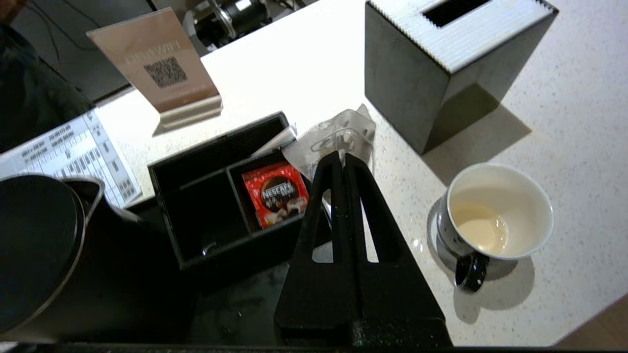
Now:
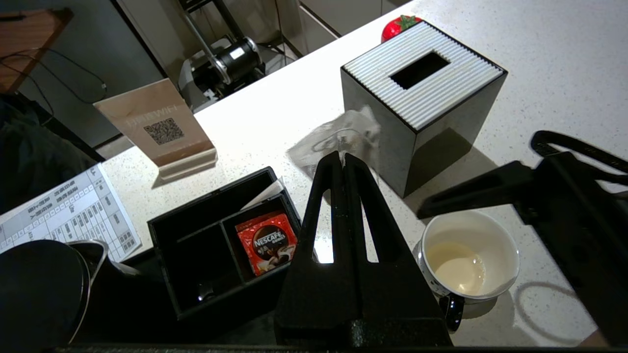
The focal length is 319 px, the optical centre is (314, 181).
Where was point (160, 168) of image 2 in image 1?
[161, 115]
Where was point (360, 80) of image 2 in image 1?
[388, 15]
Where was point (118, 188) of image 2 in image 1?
[117, 135]
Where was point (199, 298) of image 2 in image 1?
[203, 249]
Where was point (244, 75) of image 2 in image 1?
[249, 29]
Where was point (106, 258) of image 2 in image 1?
[102, 197]
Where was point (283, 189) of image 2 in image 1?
[295, 137]
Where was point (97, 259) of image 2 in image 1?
[93, 198]
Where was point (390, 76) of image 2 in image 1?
[422, 12]
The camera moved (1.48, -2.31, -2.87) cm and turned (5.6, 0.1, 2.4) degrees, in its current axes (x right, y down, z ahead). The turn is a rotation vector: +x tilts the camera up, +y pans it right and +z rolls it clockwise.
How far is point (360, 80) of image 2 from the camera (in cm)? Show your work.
Same point in image 1: (388, 15)
Lens distortion: small
Corrected for the turn = (388, 15) rotated by (-5.6, -0.1, -2.4) degrees = (378, 50)
Disparity in y = 50 - 80 = -30 px
Pixels from centre = 50 - 181 = -131 px
Depth = (focal length * move down - pixels from centre * move ahead) / disparity = (319 * (-2.31) - (-131) * (-2.87)) / (-30) = (-736.89 - 375.97) / (-30) = -1112.86 / (-30) = 37.1 cm
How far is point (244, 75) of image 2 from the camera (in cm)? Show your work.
Same point in image 1: (249, 29)
Lens distortion: small
Corrected for the turn = (249, 29) rotated by (-5.6, -0.1, -2.4) degrees = (246, 68)
Disparity in y = 68 - 75 = -7 px, too small to triangulate
Depth: about 131.2 cm
